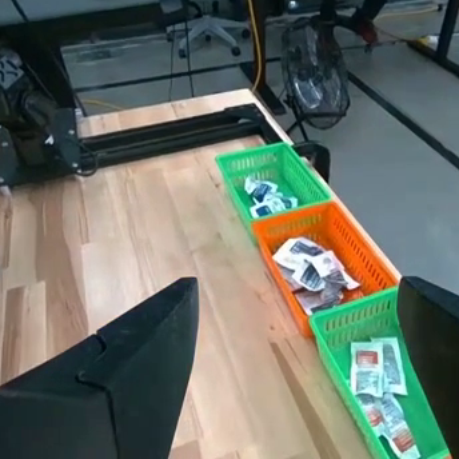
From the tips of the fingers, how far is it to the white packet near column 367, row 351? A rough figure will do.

36 cm

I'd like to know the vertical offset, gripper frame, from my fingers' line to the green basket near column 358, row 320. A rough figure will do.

down 19 cm

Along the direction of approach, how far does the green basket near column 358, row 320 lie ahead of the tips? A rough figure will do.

28 cm

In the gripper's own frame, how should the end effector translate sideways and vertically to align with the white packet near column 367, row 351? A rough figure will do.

right 9 cm, then down 22 cm

